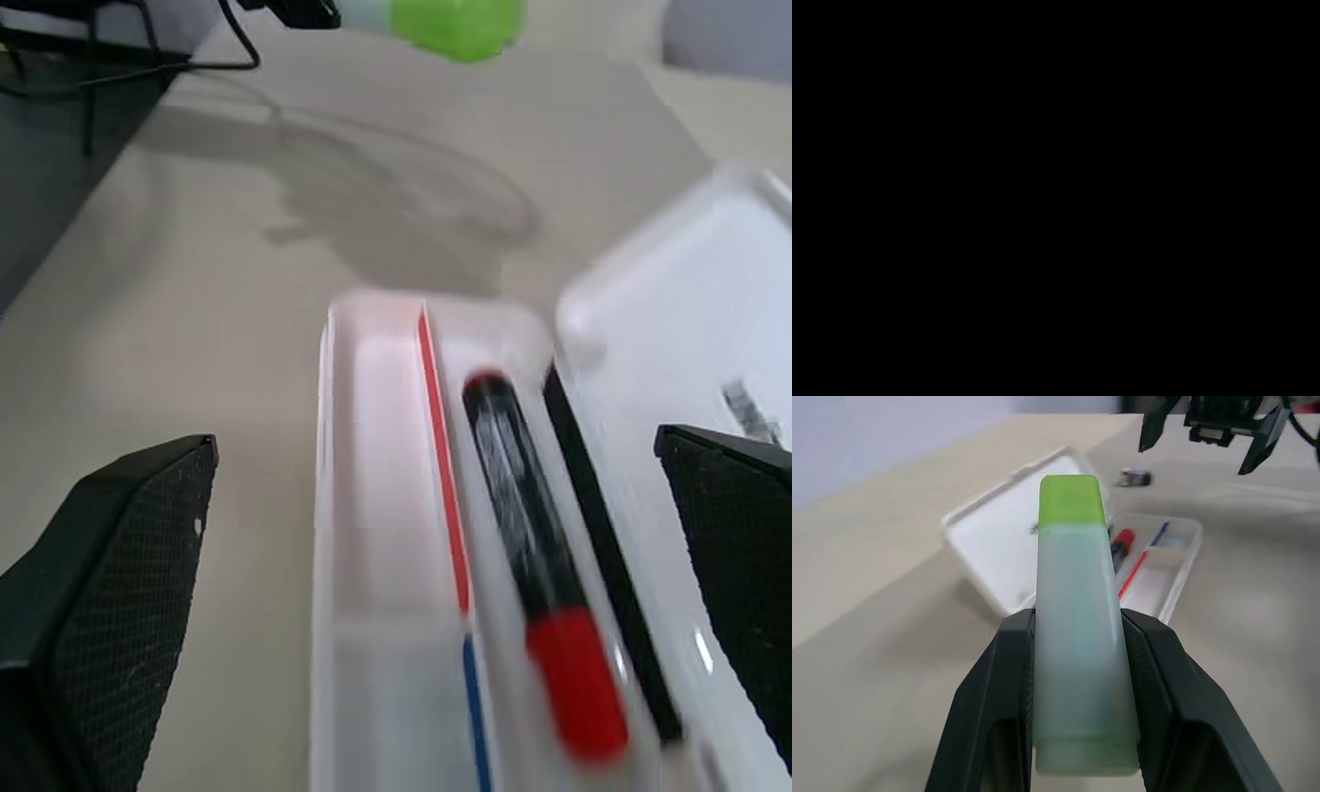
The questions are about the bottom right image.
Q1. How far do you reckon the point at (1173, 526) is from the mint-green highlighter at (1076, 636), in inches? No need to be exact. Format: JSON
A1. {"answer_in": 11}

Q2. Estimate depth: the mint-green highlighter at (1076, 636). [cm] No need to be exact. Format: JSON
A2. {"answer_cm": 8}

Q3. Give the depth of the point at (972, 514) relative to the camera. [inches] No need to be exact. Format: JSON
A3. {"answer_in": 9}

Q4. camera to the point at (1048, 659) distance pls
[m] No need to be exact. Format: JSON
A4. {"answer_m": 0.08}

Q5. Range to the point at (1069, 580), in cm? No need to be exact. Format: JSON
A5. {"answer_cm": 10}

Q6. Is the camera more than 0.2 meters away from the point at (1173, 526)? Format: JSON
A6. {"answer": true}

